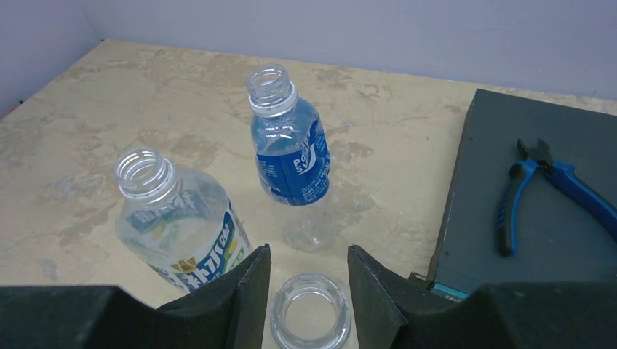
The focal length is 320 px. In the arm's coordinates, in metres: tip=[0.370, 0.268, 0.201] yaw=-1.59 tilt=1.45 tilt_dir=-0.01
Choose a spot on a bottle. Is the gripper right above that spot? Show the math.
Bottle: pixel (178, 228)
Spot straight below the gripper: below the image
Gap right in the image ≈ -0.081 m
Gap up in the image ≈ 0.033 m
Image right, in the arm's axes = (cos(yaw), sin(yaw)) = (cos(-1.59), sin(-1.59)) = (-0.019, -1.000)
Image up, in the arm's axes = (-sin(yaw), cos(yaw)) = (1.000, -0.019)
Move = gap right * image right + gap up * image up = -0.081 * (-0.019, -1.000) + 0.033 * (1.000, -0.019) = (0.035, 0.080) m
Goal = tip + move = (0.370, 0.268) + (0.035, 0.080) = (0.405, 0.348) m
Length of the move = sqrt(0.035^2 + 0.080^2) = 0.087 m
Lined up (within 0.02 m)? 0.087 >= 0.02, so no
